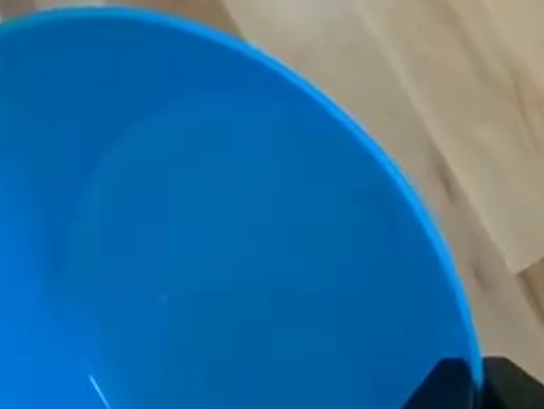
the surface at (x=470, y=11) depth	257 millimeters
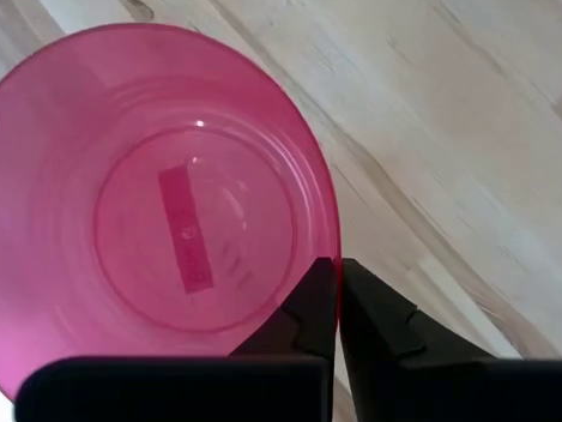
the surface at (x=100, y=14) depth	277 millimeters
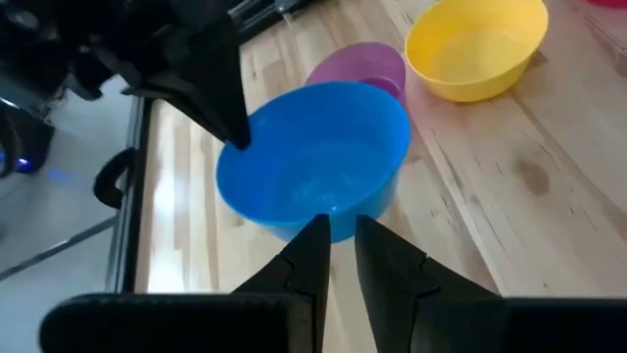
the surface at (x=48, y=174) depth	2659 millimeters
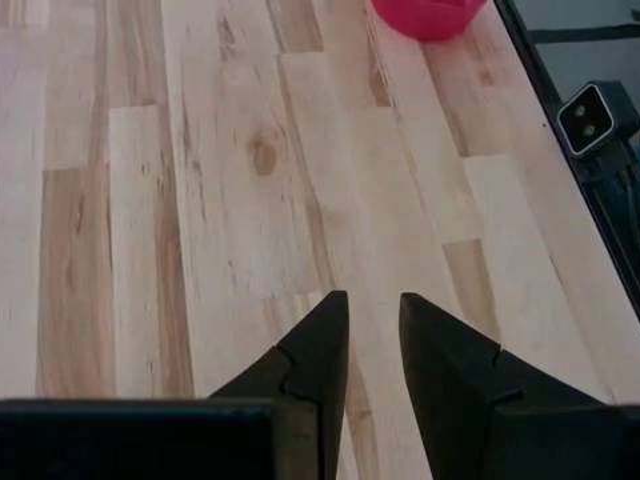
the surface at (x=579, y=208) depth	341 millimeters
